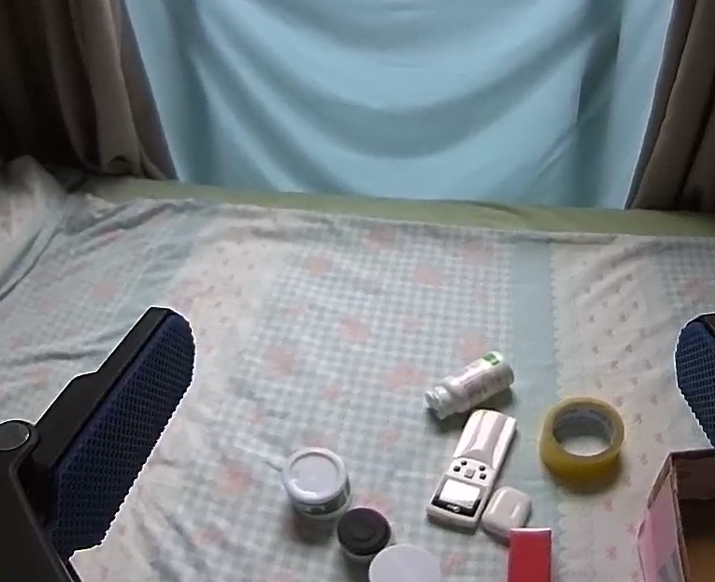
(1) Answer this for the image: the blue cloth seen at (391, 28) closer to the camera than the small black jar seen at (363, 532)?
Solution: No
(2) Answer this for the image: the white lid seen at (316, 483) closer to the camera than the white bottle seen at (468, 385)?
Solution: Yes
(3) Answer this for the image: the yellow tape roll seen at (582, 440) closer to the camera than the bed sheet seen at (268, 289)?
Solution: Yes
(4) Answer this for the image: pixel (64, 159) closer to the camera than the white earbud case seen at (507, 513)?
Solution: No
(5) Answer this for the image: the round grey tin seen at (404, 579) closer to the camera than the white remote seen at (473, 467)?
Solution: Yes
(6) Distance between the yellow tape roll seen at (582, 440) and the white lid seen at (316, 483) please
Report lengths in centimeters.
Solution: Around 31.6 centimeters
